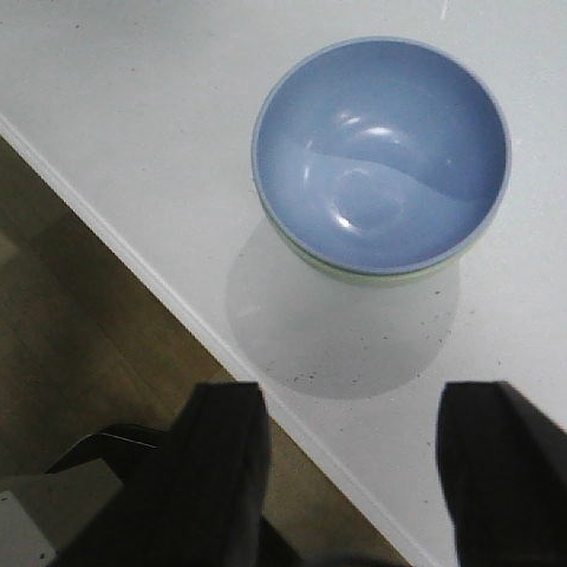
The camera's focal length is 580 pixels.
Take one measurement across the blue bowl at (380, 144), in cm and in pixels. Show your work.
Actual size ≈ 13.3 cm
Edge pixels: (253, 157), (507, 157)
Size in the image = 507 - 253 = 254 px
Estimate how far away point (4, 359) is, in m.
1.155
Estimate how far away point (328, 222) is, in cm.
34.6
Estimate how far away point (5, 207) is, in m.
1.289
